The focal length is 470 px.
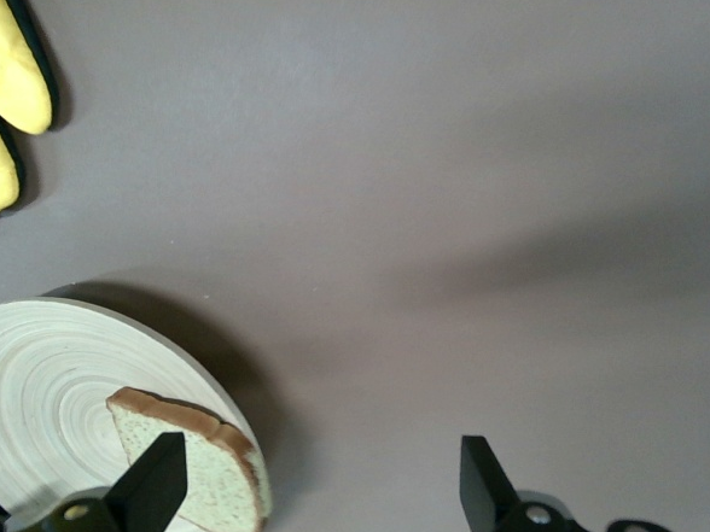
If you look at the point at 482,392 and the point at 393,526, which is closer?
the point at 482,392

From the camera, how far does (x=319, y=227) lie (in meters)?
0.310

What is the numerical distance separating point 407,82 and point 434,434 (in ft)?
0.811

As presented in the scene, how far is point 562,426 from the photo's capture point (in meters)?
0.323

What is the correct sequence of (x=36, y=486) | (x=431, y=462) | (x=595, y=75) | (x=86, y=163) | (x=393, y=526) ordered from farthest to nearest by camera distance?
(x=36, y=486) > (x=393, y=526) > (x=431, y=462) > (x=86, y=163) > (x=595, y=75)

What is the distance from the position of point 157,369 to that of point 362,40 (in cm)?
26.8

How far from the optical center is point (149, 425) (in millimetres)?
348

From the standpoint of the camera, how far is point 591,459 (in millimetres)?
327

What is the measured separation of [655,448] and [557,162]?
0.212m

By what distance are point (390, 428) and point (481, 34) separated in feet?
0.895

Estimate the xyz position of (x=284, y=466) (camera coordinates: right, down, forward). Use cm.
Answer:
(-6.0, 17.0, 39.1)

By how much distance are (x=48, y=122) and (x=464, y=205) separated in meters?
0.281

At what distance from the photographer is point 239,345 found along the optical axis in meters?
0.356

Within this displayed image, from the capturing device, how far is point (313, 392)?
1.173ft

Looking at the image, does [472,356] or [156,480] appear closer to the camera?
[156,480]

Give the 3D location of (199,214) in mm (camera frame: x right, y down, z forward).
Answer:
(-107, -36, 325)

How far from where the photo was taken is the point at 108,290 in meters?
0.365

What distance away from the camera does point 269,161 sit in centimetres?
30.2

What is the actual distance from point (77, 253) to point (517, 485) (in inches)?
14.98

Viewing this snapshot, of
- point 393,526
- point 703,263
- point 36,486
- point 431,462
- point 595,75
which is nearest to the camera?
point 595,75

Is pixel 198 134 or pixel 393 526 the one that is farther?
pixel 393 526

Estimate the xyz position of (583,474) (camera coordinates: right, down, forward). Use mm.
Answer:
(167, 152, 333)

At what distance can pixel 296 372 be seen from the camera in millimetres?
354
